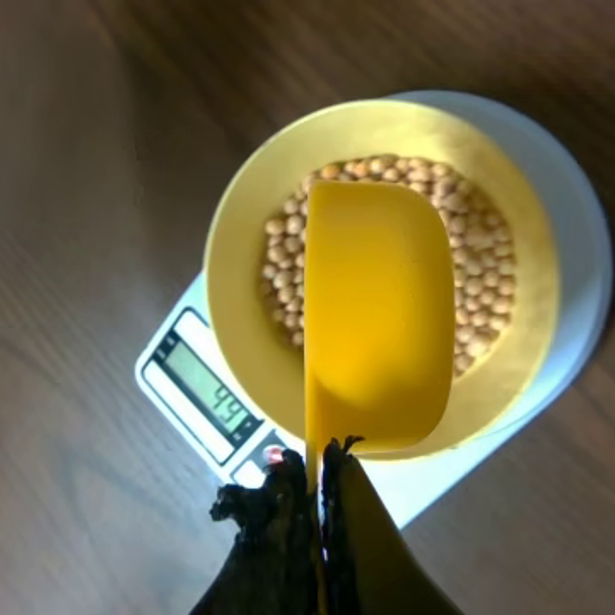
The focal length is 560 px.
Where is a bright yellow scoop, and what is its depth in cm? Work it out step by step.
Location: (378, 267)
Edges: (379, 185), (379, 450)
Span in the image = 450 - 185 = 265 px
Physical span: about 5.7 cm
Depth = focal length * physical span / span in the image = 560 * 5.7 / 265 = 12.0 cm
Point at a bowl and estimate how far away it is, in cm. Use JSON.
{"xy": [359, 128], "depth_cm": 19.0}
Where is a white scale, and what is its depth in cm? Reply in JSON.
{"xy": [188, 383], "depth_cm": 28.7}
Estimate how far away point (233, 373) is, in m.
0.202
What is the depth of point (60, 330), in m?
0.336
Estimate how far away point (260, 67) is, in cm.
27.4
